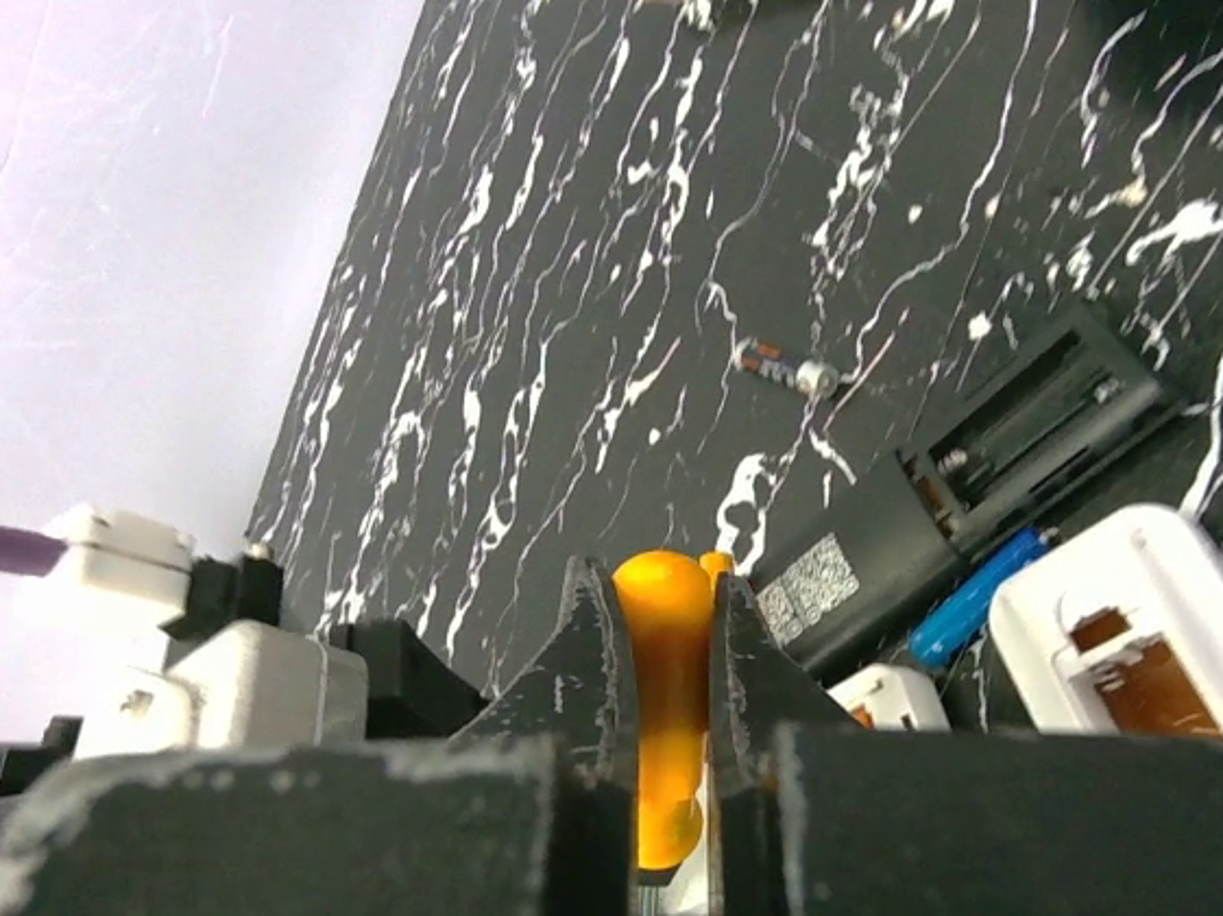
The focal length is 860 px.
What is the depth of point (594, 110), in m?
0.43
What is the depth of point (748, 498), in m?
0.29
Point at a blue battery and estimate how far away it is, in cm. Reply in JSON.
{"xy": [958, 618], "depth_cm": 21.2}
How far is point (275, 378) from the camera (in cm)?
70.3
